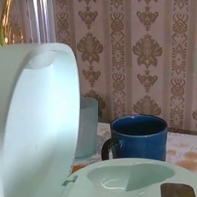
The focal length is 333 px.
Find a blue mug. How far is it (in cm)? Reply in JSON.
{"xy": [137, 136], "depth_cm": 47.7}
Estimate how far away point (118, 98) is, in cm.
79.5
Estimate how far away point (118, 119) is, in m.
0.540
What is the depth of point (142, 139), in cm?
47.8
